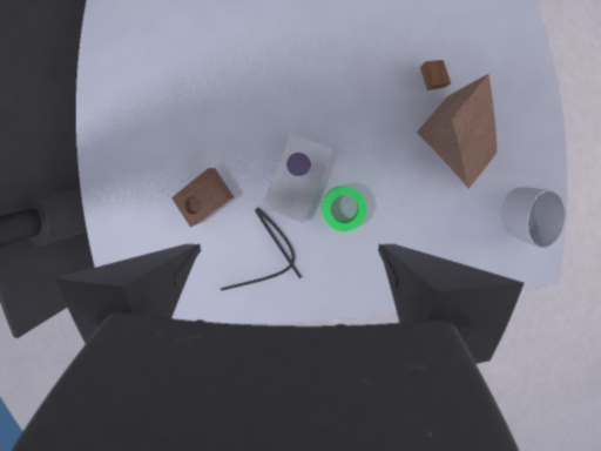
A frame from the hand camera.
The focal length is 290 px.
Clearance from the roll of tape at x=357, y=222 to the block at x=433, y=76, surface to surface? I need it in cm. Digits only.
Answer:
15
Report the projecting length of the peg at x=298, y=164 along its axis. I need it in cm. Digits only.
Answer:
2
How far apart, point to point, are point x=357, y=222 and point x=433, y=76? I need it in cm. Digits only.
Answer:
19
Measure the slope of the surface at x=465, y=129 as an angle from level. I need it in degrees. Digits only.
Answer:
45
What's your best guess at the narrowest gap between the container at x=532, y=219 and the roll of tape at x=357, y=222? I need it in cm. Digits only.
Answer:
19
